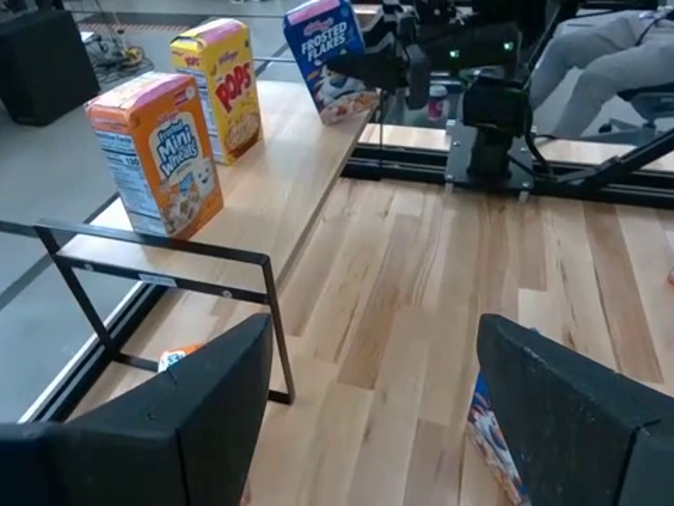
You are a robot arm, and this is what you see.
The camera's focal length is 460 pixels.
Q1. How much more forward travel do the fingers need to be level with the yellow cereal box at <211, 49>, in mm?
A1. 358mm.

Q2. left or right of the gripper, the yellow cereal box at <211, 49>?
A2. Left.

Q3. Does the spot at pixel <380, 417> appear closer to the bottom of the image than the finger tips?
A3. Yes.

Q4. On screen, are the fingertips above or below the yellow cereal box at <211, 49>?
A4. Below.

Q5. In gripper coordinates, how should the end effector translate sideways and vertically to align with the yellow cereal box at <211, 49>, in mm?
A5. 130mm left / 92mm up.

